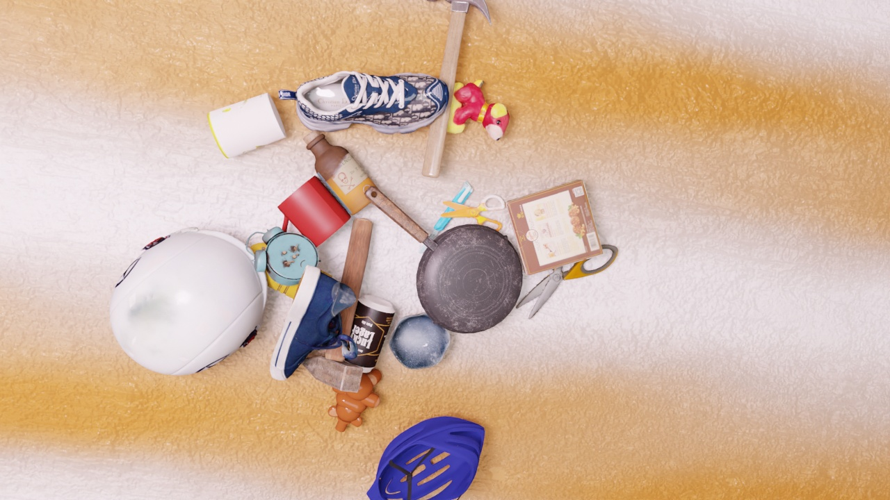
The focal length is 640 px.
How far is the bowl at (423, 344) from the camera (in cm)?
118.6
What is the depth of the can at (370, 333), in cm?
116.5
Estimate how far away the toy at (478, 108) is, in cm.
113.4
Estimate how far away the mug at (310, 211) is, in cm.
111.9
